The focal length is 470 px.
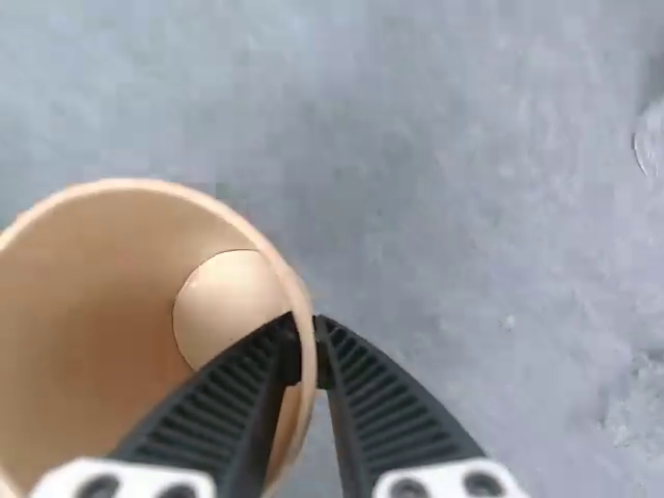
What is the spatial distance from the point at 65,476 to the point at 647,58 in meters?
0.37

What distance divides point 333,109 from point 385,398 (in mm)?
231

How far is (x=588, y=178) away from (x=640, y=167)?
33 mm

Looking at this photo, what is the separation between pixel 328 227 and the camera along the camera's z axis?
0.937ft

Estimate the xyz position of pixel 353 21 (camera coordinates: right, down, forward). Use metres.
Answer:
(0.016, -0.143, 0.304)

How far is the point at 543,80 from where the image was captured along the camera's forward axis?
0.30 meters

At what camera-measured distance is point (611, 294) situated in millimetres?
280

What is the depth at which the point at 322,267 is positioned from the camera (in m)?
0.28

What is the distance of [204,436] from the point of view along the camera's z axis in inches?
3.40

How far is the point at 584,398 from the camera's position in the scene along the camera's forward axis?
272mm

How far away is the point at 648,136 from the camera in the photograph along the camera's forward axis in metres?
0.29

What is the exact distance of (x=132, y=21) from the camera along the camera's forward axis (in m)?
0.31

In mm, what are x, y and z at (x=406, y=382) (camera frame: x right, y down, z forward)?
(17, 30, 101)

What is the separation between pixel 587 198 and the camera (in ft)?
0.94

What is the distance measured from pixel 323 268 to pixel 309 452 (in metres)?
0.10

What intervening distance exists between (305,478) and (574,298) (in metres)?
0.19

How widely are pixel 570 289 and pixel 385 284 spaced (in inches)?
4.29

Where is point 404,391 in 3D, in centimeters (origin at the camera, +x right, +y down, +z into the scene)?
(1.6, 3.1, 10.1)
